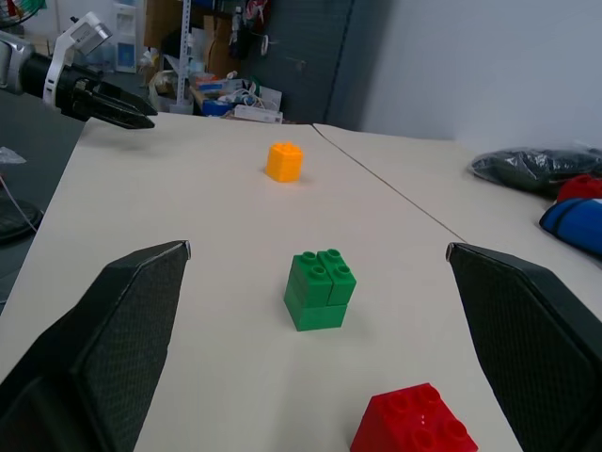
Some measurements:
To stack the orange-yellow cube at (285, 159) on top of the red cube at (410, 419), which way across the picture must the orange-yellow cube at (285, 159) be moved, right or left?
Right.
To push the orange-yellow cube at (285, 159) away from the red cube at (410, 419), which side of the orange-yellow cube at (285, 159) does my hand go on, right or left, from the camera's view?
Right.
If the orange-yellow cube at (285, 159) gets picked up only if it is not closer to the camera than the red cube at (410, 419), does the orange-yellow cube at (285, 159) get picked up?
Yes.
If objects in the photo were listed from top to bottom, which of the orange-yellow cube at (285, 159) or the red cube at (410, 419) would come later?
The red cube.
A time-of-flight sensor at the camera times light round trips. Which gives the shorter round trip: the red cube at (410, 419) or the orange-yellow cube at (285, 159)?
The red cube.
